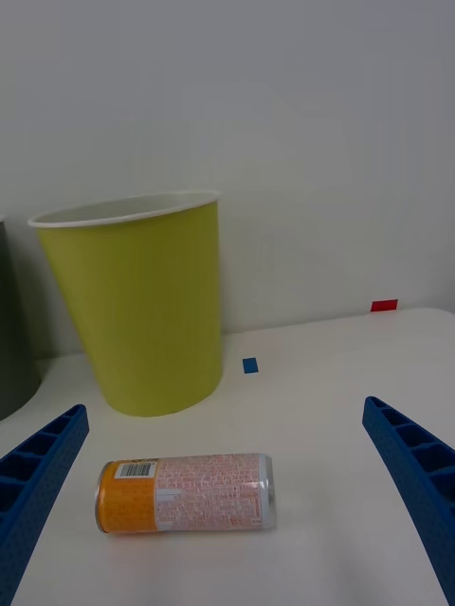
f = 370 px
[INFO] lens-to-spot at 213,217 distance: 383 mm
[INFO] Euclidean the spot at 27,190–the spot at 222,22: 322 mm
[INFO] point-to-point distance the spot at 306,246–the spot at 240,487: 376 mm
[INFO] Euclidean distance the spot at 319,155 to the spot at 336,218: 91 mm
